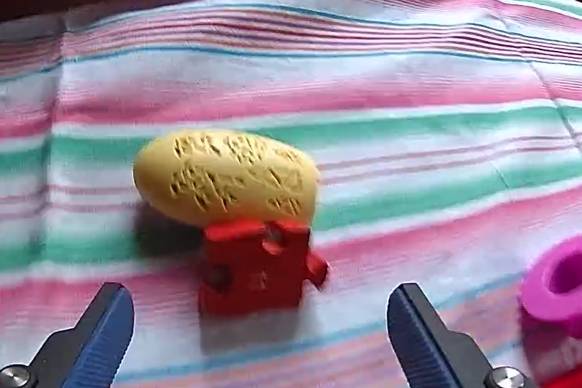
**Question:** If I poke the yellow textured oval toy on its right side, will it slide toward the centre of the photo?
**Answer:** no

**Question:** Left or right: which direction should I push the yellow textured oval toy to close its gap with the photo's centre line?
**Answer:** right

